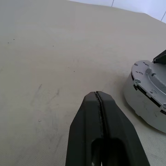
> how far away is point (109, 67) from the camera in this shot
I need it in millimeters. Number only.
226
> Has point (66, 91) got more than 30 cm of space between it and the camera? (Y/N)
N
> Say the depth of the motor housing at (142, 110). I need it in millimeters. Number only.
142
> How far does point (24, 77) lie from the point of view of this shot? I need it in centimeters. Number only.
16.3
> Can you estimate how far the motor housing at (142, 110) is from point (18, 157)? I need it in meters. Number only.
0.121
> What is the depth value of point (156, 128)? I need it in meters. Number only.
0.143
